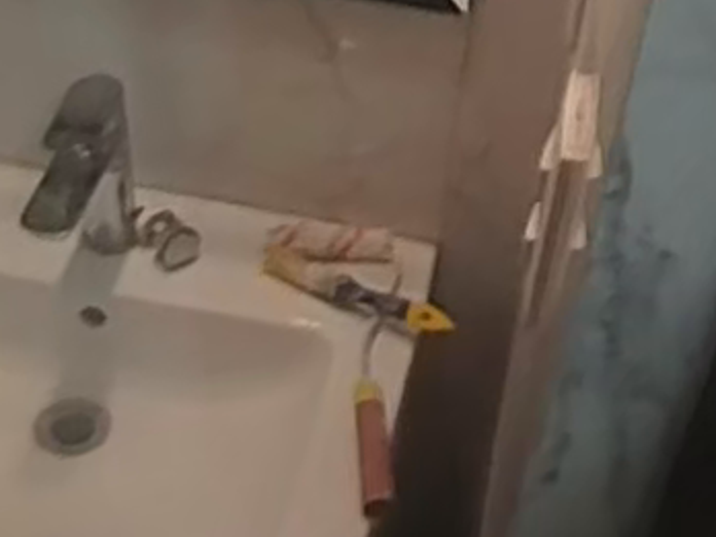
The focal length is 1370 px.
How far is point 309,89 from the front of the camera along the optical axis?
1.140 metres

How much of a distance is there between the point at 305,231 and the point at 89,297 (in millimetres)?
198

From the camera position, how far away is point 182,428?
119.9 cm

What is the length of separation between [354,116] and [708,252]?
0.734 meters

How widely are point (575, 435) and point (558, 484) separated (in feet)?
0.096

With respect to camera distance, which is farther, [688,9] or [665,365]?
[665,365]

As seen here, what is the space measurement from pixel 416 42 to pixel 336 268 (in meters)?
0.212

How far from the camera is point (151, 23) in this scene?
115.5cm

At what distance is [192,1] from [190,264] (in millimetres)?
225

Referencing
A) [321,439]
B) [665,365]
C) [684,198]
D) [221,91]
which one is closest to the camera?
[684,198]

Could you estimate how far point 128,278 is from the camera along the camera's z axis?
1.209 m

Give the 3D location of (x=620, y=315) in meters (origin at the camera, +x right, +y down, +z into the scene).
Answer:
(0.091, 0.016, 0.467)

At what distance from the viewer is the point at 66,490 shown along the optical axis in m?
1.195

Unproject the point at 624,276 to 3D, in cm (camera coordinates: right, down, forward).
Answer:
(9.0, 0.3, 45.5)

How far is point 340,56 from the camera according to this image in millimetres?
1116

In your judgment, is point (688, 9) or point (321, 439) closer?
point (688, 9)

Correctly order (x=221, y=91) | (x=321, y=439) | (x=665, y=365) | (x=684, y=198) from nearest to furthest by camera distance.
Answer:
1. (x=684, y=198)
2. (x=665, y=365)
3. (x=321, y=439)
4. (x=221, y=91)

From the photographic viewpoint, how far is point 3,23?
1.167 metres

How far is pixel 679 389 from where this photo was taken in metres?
0.486

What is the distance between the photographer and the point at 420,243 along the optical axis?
1.238 meters

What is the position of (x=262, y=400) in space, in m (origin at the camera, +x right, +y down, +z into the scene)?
(-0.082, 0.114, 1.183)

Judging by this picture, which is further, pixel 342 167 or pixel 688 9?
pixel 342 167

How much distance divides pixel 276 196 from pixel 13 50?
0.252 m
